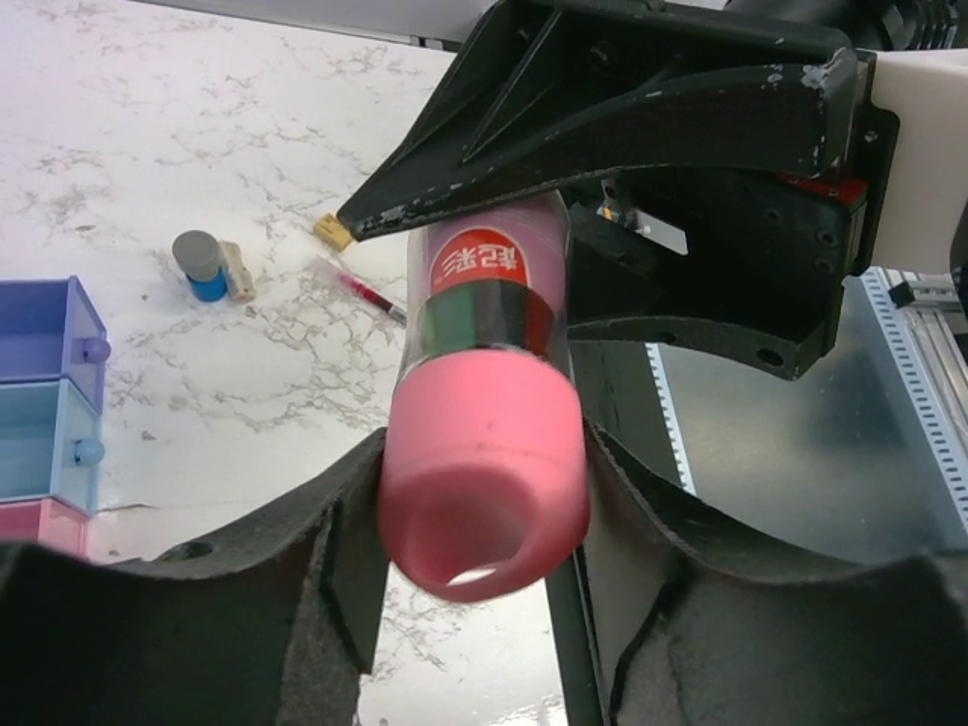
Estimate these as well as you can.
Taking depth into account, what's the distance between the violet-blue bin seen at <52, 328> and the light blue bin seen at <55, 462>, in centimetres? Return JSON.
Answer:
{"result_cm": 14.4}
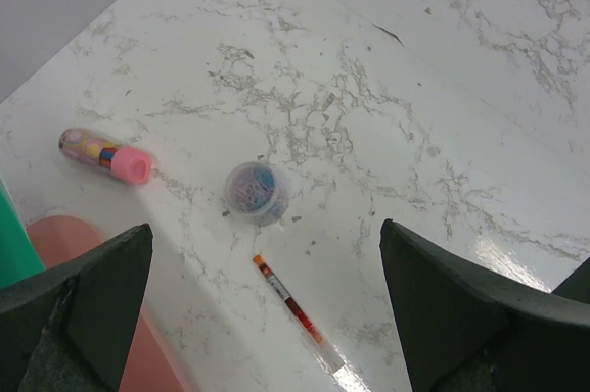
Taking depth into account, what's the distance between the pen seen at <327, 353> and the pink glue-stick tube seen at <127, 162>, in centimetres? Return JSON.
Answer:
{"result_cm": 31.6}
